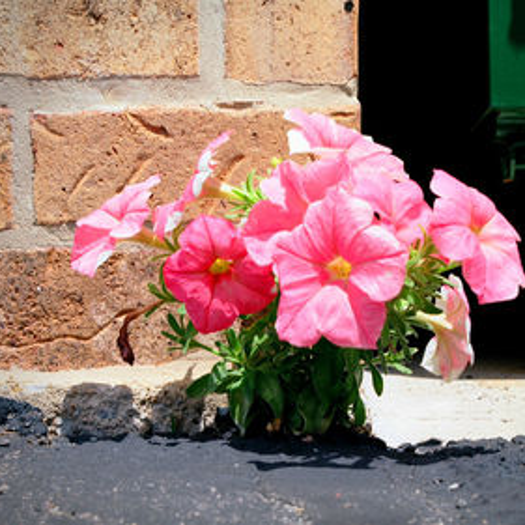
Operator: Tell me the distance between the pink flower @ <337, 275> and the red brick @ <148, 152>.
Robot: My estimate is 8.0 in.
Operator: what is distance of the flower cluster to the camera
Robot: Somewhere near 25.2 in.
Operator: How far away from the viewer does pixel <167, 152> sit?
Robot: I'd estimate 31.2 in.
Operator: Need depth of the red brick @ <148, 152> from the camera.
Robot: 31.2 in.
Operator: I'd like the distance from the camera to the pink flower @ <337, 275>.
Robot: I'd estimate 25.3 in.
